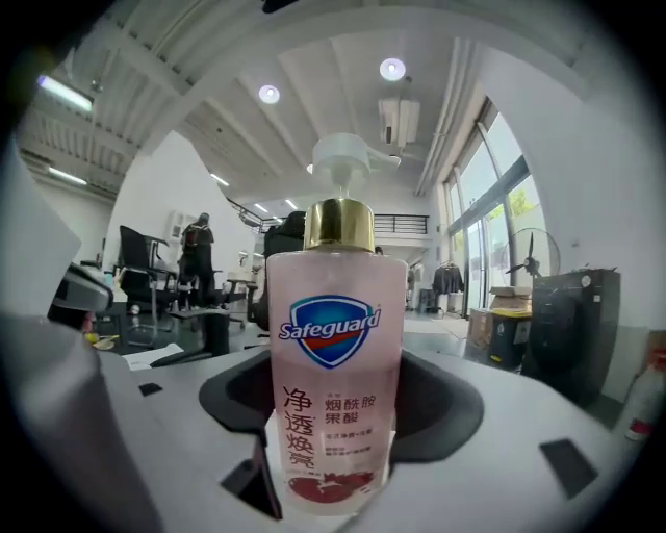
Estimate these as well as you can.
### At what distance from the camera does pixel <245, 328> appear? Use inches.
Approximately 76.6 inches.

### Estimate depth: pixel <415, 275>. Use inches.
Approximately 242.5 inches.

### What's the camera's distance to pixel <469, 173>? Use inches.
Approximately 126.1 inches.

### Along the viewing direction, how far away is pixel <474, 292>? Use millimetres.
Approximately 3241 millimetres.

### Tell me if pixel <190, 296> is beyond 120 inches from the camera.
No.

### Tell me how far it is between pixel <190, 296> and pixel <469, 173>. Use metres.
Approximately 6.489 metres.

